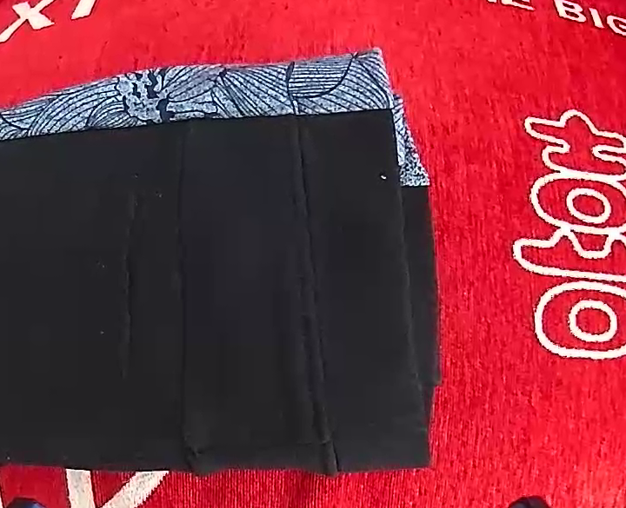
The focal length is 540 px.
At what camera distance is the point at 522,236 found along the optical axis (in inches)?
11.71

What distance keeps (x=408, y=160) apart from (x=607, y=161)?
16.7cm

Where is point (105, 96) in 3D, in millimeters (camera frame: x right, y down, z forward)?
(-101, -82, 247)

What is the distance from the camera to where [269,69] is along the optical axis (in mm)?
243

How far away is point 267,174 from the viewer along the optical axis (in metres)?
0.24

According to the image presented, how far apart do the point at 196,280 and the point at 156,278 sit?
19mm

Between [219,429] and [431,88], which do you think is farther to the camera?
[431,88]

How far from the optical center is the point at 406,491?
0.26m

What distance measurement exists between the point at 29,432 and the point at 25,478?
0.08 m

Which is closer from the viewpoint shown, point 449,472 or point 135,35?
point 449,472

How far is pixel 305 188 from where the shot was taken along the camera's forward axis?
0.773 feet

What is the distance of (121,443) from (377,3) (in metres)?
0.33

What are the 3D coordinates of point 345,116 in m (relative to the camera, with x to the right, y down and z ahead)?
(0.015, -0.063, 0.239)

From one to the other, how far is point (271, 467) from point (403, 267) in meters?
0.10

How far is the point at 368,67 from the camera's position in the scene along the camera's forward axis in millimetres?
237

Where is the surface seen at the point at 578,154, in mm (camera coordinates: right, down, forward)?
(173, -71, 319)

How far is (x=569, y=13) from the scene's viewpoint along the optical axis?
0.37 meters

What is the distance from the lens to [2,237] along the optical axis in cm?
23.0

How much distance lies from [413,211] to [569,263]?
0.12 metres

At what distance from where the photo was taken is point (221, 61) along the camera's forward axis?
339 millimetres

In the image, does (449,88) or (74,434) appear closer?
(74,434)
